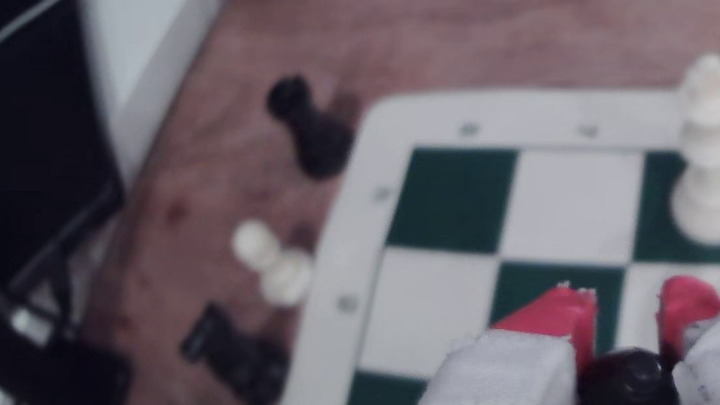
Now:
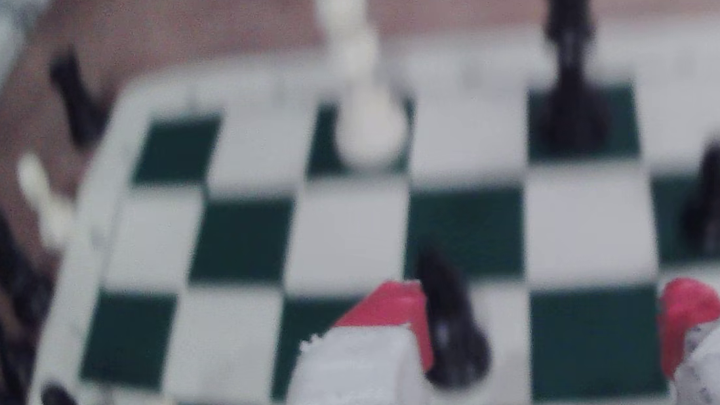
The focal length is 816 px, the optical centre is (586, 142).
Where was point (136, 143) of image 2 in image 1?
[396, 181]
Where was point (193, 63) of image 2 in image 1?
[468, 79]
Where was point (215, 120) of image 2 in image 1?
[504, 160]
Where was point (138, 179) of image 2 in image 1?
[401, 226]
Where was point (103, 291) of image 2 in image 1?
[362, 384]
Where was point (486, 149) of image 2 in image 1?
out of view
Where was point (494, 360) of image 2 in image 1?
out of view
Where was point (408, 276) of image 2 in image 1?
out of view
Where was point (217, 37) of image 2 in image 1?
[497, 47]
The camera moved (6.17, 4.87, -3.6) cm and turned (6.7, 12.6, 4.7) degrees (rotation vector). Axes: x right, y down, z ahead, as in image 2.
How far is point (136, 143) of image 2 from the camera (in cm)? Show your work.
Same point in image 1: (396, 181)
Lens distortion: too large to triangulate
Depth by eye ≈ 26.7 cm
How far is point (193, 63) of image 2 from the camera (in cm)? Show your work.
Same point in image 1: (468, 79)
Lens distortion: too large to triangulate
Depth by eye ≈ 29.8 cm
